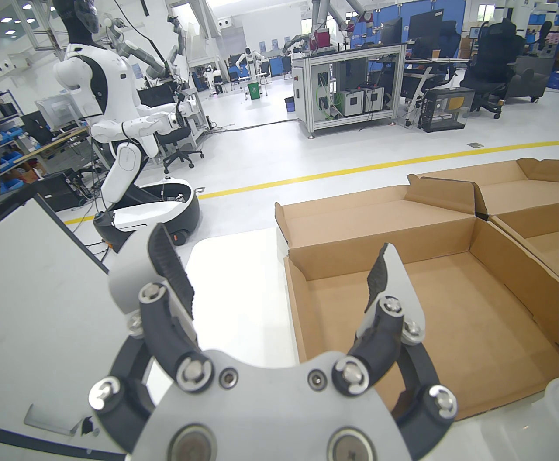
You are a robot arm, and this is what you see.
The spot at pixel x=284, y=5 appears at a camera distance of 4548 mm.
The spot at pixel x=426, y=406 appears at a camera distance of 56 mm.
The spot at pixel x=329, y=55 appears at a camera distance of 2243 mm.
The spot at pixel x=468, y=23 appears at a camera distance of 3372 mm.
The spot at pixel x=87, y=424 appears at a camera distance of 313 mm.
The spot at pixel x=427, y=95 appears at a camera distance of 2257 mm.
